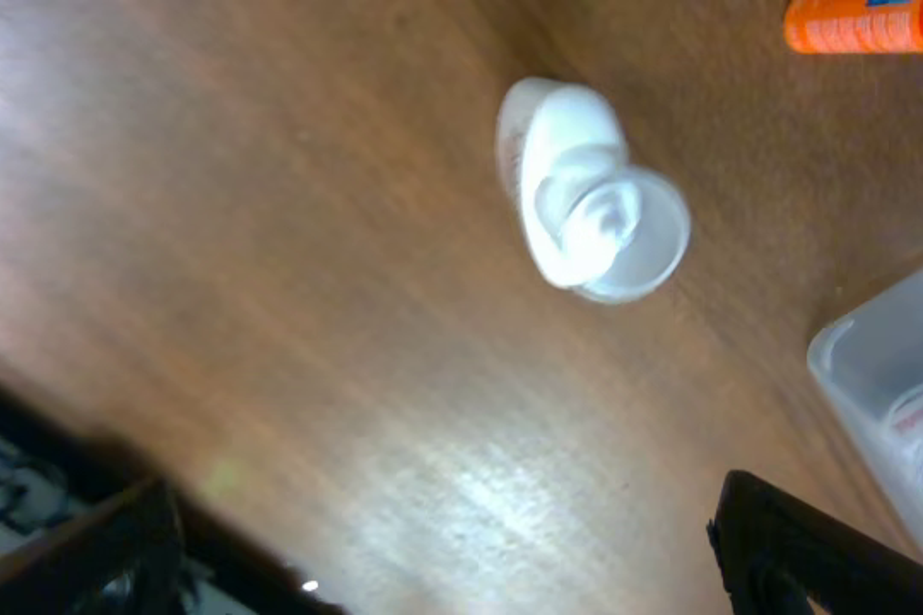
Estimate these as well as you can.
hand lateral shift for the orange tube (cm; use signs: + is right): +14.4
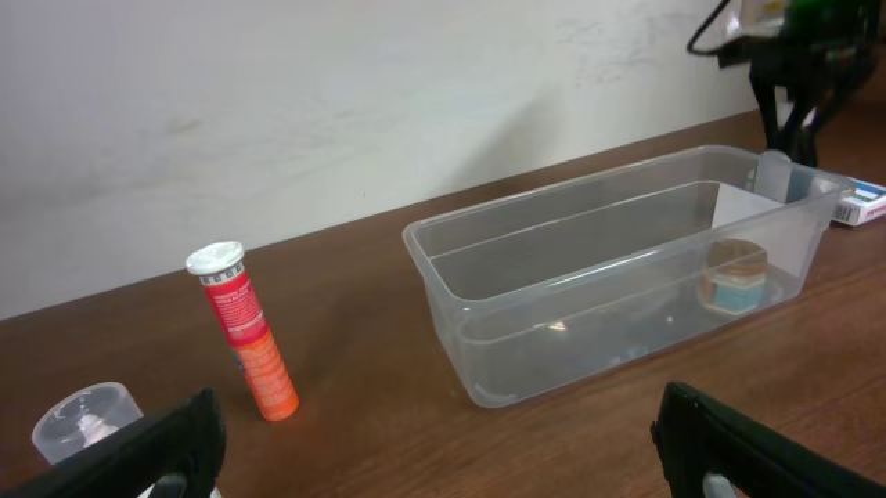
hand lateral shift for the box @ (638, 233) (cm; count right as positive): +18.8
